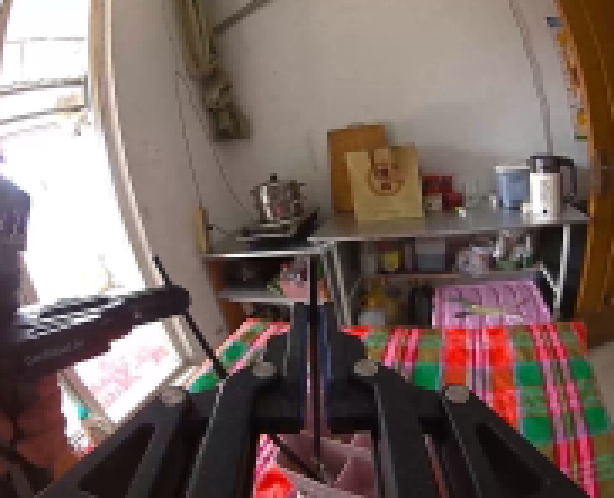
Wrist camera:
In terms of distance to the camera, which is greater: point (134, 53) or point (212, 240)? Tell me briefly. Point (212, 240) is further away.
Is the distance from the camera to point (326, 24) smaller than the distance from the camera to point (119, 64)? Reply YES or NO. NO
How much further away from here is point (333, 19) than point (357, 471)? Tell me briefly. By about 1.00 m.
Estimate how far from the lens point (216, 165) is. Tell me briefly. Roughly 1.60 m.
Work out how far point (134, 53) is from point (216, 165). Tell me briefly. Around 0.82 m.
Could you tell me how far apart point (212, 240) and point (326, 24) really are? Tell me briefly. I'd say 1.38 m.
